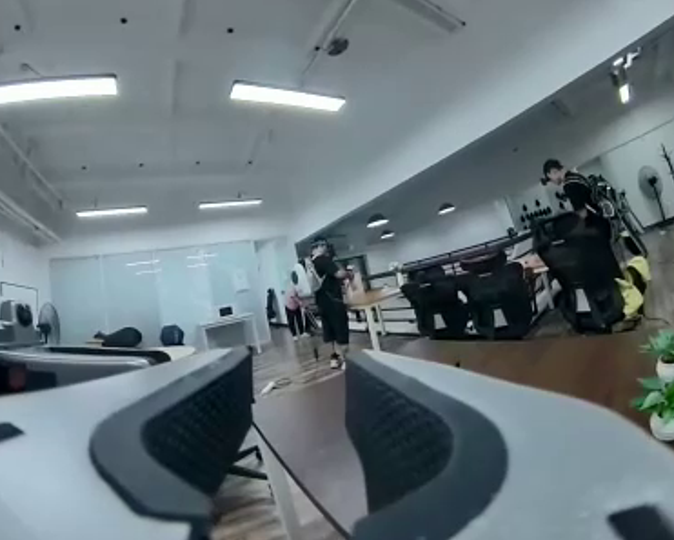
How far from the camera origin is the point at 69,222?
424.6 centimetres

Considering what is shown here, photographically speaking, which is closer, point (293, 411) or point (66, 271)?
point (293, 411)

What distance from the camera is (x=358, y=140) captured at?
4.216 meters

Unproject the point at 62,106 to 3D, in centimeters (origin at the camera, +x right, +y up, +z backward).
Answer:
(-351.5, 196.5, -205.6)

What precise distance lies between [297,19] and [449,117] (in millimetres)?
2074

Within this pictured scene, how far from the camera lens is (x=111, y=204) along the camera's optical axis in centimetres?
467.3

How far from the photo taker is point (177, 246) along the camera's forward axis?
538.5cm

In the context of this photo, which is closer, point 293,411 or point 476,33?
point 293,411

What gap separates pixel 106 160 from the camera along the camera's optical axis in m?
3.560

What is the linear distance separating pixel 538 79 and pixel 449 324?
2482mm

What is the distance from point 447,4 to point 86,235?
24.226 feet

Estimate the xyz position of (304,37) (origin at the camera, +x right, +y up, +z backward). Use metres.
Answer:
(-0.293, 2.565, -2.356)

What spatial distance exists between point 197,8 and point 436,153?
3133 millimetres

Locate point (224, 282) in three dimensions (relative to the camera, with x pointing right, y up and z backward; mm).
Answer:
(-2477, -338, -5798)

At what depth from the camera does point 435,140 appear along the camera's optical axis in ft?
10.249

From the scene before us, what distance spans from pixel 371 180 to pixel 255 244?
3366 mm

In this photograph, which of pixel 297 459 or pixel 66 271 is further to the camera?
pixel 66 271

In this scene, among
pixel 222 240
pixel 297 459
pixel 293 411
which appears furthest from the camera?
pixel 222 240

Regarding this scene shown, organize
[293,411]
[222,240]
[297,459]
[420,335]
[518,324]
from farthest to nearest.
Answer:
[222,240]
[420,335]
[518,324]
[293,411]
[297,459]

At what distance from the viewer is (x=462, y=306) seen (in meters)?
2.613

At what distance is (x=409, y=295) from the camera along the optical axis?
8.660 feet

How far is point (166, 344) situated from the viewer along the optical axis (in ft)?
14.939

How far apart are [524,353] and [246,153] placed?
17.064ft
